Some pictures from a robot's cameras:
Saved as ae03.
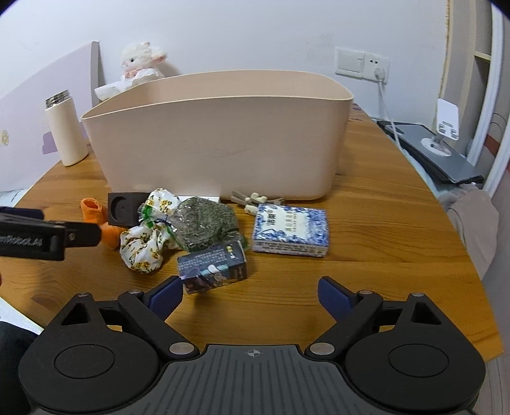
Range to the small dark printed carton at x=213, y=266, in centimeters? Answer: 16.8
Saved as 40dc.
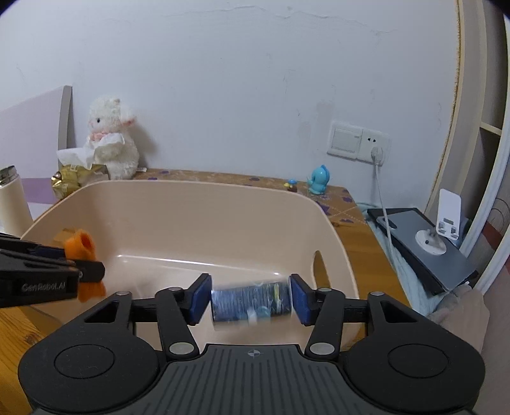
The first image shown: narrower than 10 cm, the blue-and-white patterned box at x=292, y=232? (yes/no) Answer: yes
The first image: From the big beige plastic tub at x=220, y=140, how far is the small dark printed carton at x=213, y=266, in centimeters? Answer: 10.6
